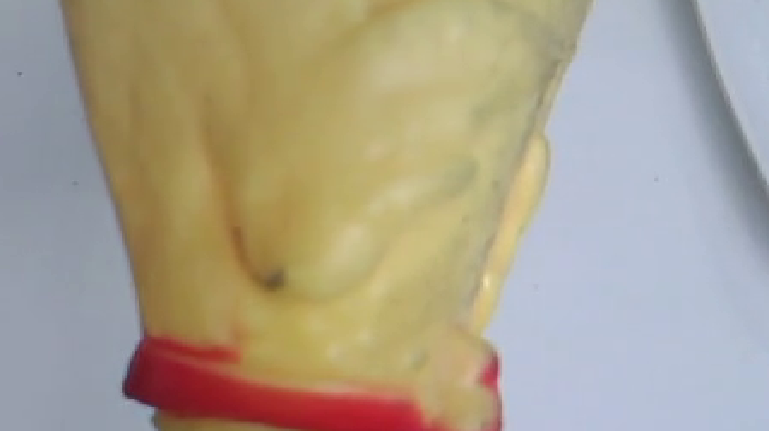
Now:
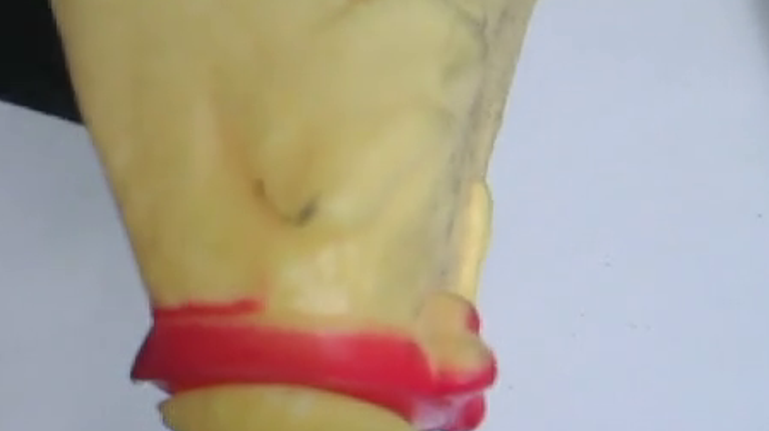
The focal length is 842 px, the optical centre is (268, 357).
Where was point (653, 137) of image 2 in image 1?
[561, 103]
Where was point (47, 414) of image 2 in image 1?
out of view
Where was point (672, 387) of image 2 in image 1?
[576, 349]
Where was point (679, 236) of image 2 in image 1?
[584, 201]
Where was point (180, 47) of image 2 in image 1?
moved
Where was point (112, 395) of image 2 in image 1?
[22, 364]
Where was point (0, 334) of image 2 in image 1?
out of view
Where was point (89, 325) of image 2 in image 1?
out of view
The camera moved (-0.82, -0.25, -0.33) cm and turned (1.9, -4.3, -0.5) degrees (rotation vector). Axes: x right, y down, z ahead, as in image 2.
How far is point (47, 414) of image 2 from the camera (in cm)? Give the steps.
Match in image 1: out of view, so can't triangulate
Estimated depth ≈ 34.5 cm
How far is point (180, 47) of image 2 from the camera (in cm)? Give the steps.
Match in image 1: it moved, so can't triangulate
Estimated depth ≈ 8.8 cm
